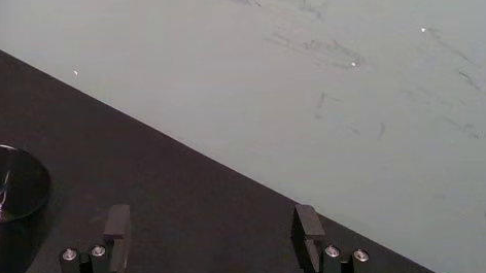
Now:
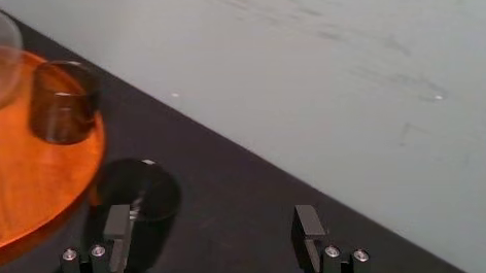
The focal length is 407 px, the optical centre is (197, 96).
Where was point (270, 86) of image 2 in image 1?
[178, 58]
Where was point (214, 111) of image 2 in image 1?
[119, 89]
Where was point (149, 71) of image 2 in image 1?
[44, 45]
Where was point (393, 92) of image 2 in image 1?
[308, 60]
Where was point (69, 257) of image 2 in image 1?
on the gripper
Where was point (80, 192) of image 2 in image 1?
out of view
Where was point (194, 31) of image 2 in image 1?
out of view
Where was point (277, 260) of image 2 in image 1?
[181, 253]
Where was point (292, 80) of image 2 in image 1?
[202, 51]
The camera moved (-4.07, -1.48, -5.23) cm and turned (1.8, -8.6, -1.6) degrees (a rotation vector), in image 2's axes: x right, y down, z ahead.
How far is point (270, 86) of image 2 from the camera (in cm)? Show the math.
In image 1: (178, 58)
Lens distortion: small
Without the rotation = (178, 58) rotated by (-1.8, 8.6, 1.6) degrees = (240, 71)
Disparity in x = 240 - 270 = -30 px
Pixels from centre = 240 - 197 = 43 px
Depth = (focal length * move right - pixels from centre * move ahead) / disparity = (407 * (-4.07) - 43 * (-5.23)) / (-30) = (-1656.49 - (-224.89)) / (-30) = -1431.6 / (-30) = 47.7 cm
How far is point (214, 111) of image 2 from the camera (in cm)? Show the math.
In image 1: (119, 89)
Lens distortion: small
Without the rotation = (119, 89) rotated by (-1.8, 8.6, 1.6) degrees = (181, 101)
Disparity in x = 181 - 214 = -33 px
Pixels from centre = 181 - 197 = -16 px
Depth = (focal length * move right - pixels from centre * move ahead) / disparity = (407 * (-4.07) - (-16) * (-5.23)) / (-33) = (-1656.49 - 83.68) / (-33) = -1740.17 / (-33) = 52.7 cm
